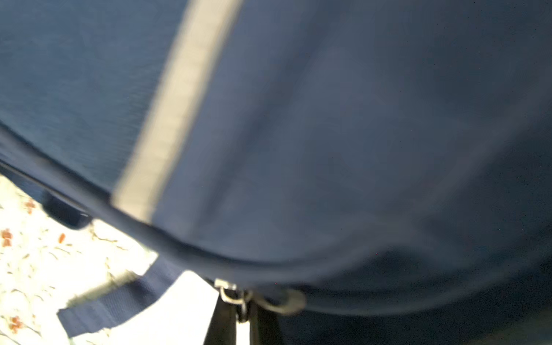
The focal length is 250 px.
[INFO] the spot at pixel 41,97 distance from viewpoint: 53 mm
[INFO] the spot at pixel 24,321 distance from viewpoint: 210 mm
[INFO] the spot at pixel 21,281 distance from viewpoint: 214 mm
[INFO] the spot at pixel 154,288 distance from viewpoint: 179 mm
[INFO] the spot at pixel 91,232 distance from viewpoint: 196 mm
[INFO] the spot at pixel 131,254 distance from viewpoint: 185 mm
